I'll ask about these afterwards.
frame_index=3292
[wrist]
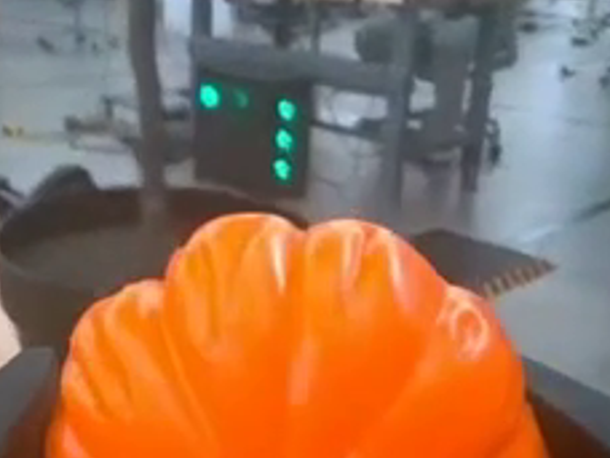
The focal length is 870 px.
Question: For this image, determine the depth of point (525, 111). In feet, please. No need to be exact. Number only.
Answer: 17

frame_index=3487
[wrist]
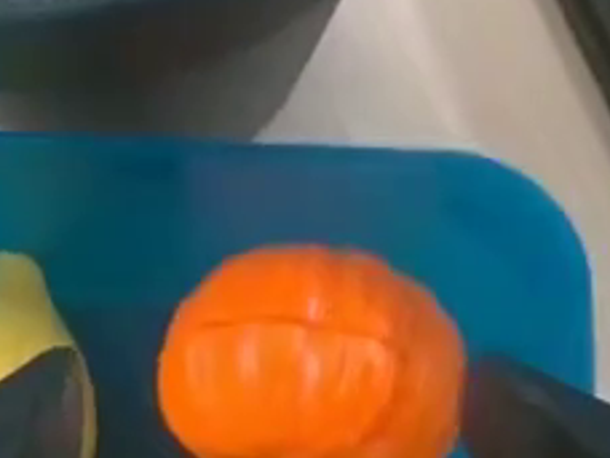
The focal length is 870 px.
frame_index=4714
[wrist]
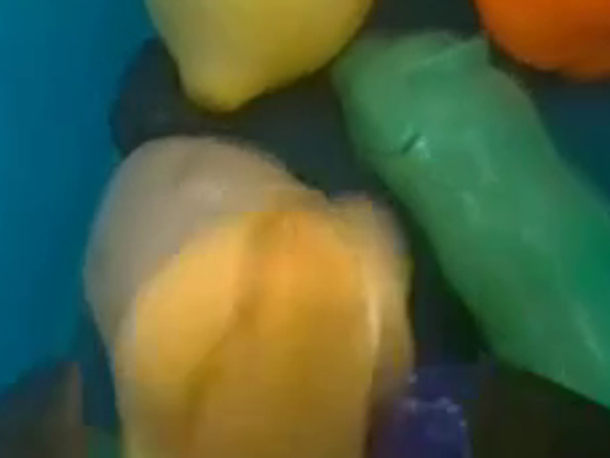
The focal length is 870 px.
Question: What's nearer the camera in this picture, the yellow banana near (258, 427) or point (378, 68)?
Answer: yellow banana near (258, 427)

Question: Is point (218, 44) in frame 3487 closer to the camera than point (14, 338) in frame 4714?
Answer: Yes.

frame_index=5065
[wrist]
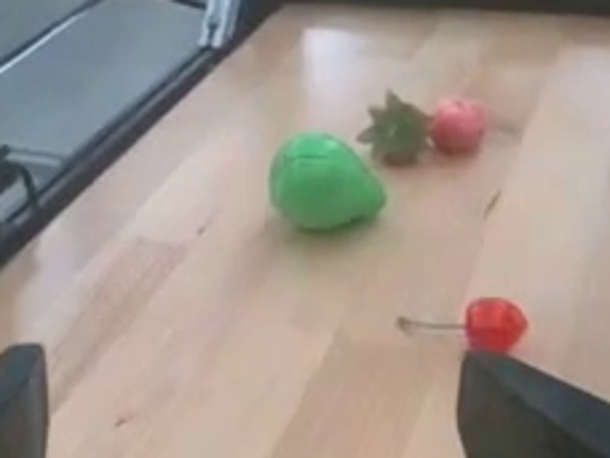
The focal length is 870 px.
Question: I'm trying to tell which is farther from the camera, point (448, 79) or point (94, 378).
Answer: point (448, 79)

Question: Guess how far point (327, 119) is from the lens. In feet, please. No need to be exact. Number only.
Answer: 2

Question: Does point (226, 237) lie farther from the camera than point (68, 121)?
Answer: No.

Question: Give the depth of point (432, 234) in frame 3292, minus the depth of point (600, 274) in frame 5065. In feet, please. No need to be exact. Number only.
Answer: 9

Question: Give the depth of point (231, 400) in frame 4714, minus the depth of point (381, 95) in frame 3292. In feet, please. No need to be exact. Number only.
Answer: -10

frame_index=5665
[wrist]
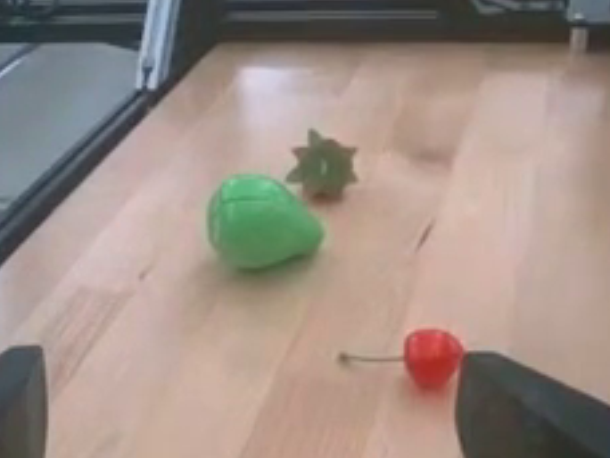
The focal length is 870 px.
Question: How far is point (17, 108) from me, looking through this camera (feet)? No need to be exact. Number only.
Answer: 10

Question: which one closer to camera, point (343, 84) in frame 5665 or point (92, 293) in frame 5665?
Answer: point (92, 293) in frame 5665

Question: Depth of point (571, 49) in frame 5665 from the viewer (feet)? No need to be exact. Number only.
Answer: 2

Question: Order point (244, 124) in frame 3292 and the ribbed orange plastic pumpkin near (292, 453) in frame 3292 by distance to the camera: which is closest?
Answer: ribbed orange plastic pumpkin near (292, 453) in frame 3292

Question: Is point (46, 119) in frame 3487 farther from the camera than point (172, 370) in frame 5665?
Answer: No.

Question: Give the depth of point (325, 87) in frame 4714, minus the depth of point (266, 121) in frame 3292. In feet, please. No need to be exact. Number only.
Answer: -11

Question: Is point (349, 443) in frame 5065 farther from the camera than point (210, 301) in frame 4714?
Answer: Yes.

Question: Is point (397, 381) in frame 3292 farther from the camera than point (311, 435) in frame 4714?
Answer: No.

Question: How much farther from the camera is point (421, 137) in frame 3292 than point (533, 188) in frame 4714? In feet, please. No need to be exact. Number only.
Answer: 11

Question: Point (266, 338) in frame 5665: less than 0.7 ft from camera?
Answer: No.

